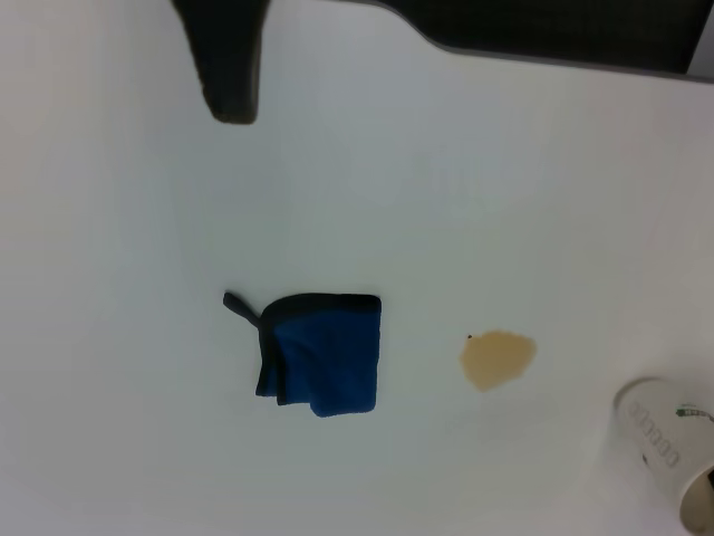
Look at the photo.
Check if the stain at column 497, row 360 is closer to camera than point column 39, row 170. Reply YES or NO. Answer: NO.
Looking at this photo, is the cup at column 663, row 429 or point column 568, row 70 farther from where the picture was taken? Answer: The cup at column 663, row 429.
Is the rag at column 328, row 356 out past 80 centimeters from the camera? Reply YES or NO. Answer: NO.
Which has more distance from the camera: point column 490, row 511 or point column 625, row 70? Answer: Point column 490, row 511.
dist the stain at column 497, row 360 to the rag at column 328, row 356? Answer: 15.3 centimeters.
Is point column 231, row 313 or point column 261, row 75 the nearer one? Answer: Point column 261, row 75.
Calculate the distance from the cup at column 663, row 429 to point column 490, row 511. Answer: 22.9 centimeters.
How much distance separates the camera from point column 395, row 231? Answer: 54.1 centimeters.
